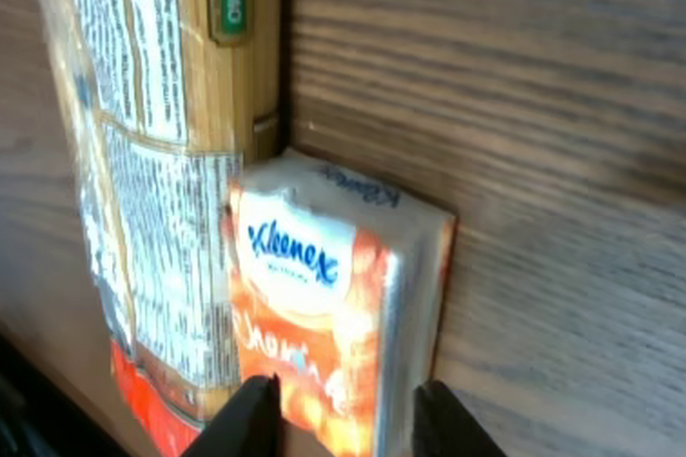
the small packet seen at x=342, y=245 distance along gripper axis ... 37 mm
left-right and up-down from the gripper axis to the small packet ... left by 2 mm and up by 9 mm
